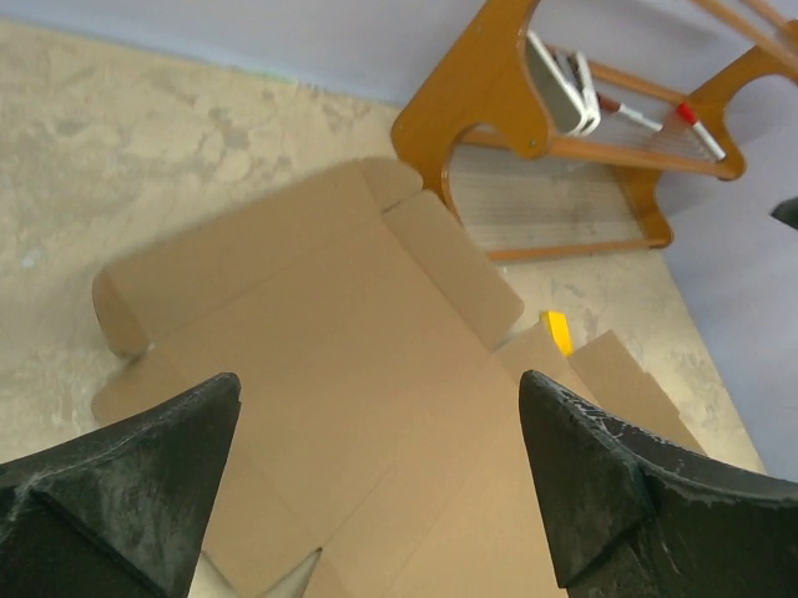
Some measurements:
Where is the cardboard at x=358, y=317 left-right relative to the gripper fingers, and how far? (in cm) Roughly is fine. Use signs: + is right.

-3

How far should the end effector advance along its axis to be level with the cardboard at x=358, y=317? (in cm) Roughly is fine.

20

